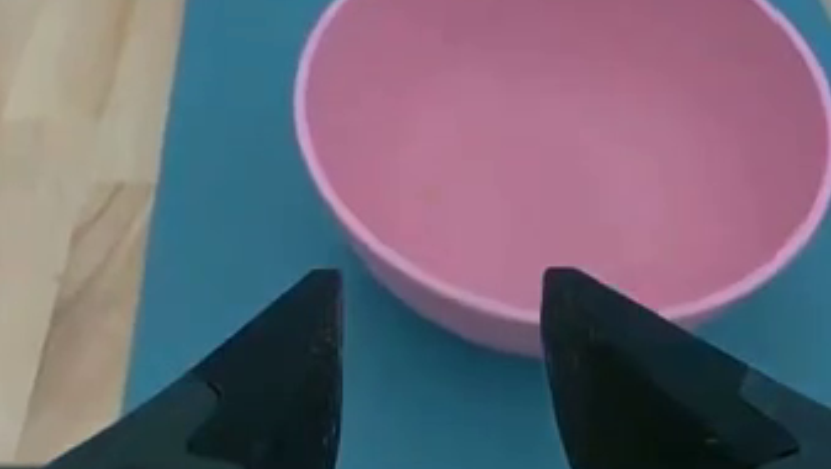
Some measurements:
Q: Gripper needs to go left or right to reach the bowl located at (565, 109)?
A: right
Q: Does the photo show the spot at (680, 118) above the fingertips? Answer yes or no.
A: yes
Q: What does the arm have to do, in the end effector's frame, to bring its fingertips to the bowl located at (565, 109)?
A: 5.7 centimetres right, 2.9 centimetres down, 18.1 centimetres forward
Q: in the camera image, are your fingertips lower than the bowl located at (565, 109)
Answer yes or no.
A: yes
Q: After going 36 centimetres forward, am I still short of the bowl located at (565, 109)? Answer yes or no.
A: no
